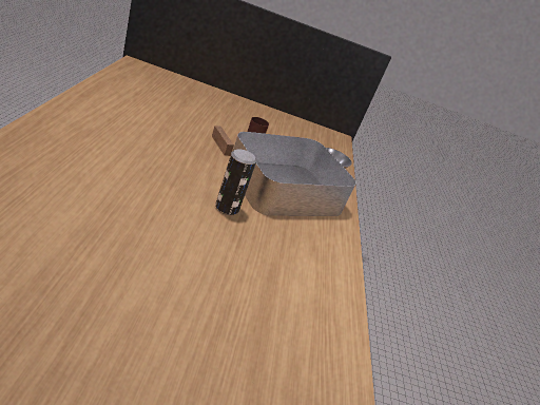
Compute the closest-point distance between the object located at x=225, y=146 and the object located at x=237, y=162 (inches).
8.2 inches

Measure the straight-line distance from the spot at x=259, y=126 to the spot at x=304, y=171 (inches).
7.4 inches

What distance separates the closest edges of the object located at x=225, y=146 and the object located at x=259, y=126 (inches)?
4.4 inches

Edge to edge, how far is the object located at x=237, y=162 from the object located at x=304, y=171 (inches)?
1.5 inches

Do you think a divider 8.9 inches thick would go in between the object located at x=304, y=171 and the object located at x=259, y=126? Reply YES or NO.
NO

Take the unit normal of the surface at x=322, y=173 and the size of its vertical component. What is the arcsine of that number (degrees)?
1°

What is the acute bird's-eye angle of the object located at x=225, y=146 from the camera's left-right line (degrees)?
64°

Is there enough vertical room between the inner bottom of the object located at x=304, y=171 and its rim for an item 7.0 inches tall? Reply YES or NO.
NO

